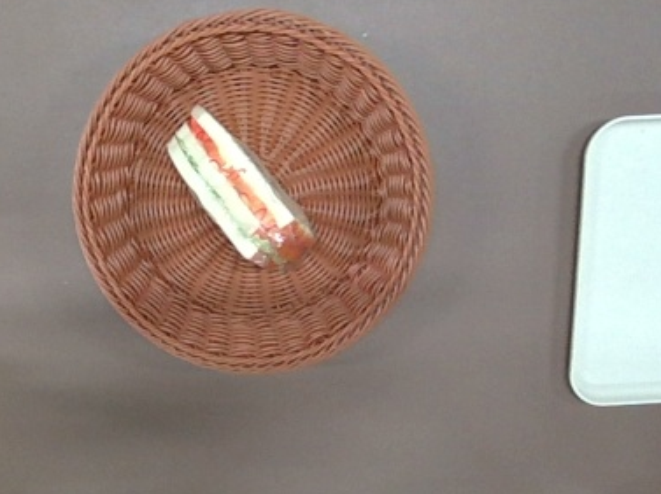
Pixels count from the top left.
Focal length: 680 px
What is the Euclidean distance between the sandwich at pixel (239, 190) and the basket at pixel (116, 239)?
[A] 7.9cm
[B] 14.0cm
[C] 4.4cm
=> B
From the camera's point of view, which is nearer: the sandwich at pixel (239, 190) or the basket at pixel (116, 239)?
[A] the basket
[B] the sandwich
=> B
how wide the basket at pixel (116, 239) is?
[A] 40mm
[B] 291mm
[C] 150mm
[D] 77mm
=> B
